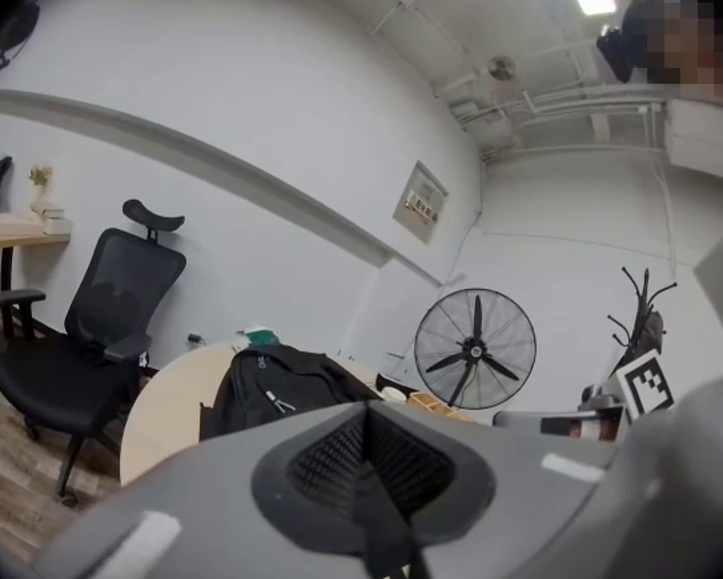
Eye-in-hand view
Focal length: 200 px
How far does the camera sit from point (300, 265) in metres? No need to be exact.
1.3 m

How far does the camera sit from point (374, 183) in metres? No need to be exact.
1.3 m

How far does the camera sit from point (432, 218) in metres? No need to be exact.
1.6 m

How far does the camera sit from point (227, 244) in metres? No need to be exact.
1.0 m

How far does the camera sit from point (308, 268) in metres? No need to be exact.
1.3 m

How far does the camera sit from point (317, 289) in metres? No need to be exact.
1.4 m

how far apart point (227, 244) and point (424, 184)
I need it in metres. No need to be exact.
1.5 m

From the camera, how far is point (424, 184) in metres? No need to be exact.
1.5 m

